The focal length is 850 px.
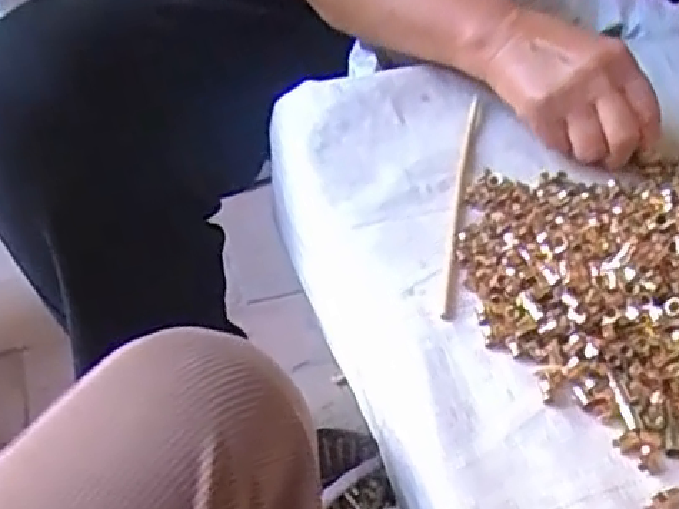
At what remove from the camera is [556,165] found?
60.0cm

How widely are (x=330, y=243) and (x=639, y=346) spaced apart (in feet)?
0.632

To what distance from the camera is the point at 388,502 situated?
2.723 ft

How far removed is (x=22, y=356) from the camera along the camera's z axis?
0.987 m

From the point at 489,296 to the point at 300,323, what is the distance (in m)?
0.540

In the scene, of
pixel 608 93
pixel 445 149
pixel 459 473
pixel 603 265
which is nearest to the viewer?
pixel 459 473

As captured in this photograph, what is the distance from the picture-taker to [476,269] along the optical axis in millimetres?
499

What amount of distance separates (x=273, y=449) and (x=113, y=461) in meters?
0.067

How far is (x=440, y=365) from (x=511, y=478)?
0.071 m

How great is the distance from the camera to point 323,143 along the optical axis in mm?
581

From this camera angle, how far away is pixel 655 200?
51.3 centimetres

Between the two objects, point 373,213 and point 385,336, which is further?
point 373,213

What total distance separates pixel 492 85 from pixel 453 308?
0.193 metres

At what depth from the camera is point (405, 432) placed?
1.397 feet

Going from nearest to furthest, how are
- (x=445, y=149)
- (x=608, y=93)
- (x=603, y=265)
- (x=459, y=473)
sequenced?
(x=459, y=473)
(x=603, y=265)
(x=608, y=93)
(x=445, y=149)

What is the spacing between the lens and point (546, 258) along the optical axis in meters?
0.489

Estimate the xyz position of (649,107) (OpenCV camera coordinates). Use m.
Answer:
(0.205, -0.097, 0.552)

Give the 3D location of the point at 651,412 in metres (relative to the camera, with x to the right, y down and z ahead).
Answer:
(0.161, 0.082, 0.431)

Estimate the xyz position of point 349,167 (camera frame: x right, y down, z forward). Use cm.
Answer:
(0.7, -5.8, 56.5)

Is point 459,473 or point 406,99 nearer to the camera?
point 459,473

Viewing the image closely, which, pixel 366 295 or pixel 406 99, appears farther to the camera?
pixel 406 99

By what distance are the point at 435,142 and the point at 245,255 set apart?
49.6 centimetres

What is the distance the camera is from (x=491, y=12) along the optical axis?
57.6cm
